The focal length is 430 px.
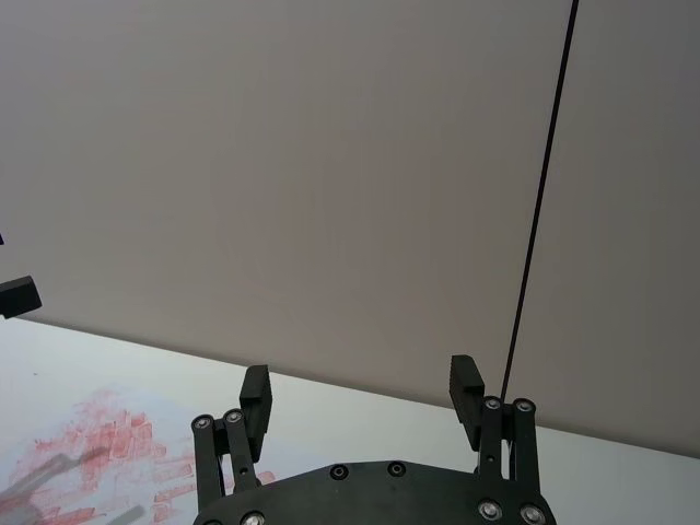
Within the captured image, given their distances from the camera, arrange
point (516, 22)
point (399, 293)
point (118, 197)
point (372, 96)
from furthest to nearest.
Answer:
1. point (118, 197)
2. point (399, 293)
3. point (372, 96)
4. point (516, 22)

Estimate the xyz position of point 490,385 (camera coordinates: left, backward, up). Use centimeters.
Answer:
(-15.0, -46.5, -13.3)

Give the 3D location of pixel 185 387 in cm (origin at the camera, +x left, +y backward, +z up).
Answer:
(18.5, -47.3, -13.9)

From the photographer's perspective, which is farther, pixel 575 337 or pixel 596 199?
pixel 575 337

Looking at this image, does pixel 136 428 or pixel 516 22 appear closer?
pixel 516 22

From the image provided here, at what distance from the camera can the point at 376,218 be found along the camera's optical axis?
443 millimetres

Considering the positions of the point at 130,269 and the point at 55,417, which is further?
the point at 130,269

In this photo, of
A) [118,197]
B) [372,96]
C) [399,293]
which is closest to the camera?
[372,96]

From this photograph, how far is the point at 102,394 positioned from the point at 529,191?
484mm

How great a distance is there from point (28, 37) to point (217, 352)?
41.7cm

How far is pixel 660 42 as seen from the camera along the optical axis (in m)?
0.342

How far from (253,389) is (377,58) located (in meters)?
0.342

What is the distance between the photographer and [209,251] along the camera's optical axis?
503mm

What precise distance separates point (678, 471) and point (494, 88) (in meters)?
0.400

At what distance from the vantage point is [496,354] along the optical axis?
45.3cm

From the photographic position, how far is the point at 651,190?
0.375 metres

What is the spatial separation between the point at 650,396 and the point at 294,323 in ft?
1.243

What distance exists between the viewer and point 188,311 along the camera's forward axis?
53.5 cm

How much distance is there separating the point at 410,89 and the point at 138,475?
42.2cm

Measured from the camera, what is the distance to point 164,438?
1.336 ft

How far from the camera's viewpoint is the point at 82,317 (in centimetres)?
58.1

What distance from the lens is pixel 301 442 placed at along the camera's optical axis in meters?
0.412

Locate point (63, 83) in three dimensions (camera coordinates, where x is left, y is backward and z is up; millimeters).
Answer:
(328, -484, 204)
